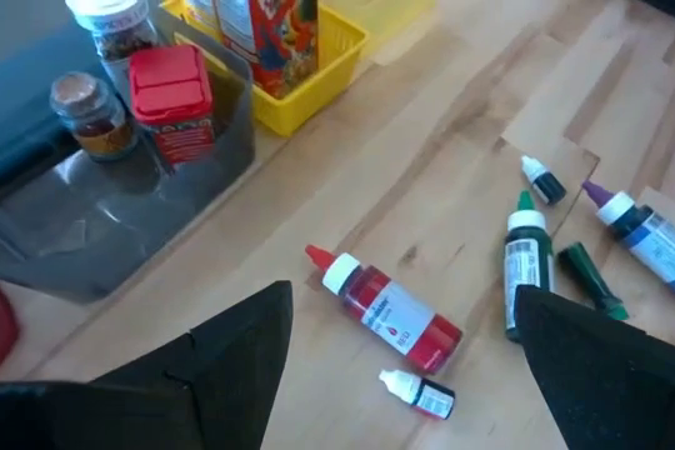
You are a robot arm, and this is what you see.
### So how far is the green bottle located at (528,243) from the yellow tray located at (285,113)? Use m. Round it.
0.21 meters

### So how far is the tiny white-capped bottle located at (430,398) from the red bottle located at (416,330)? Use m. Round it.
0.04 meters

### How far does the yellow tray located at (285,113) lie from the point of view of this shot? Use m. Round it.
0.31 meters

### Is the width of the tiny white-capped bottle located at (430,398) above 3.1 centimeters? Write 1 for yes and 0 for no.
0

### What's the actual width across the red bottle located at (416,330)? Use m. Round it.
0.03 meters

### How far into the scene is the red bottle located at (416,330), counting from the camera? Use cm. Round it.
25 centimeters

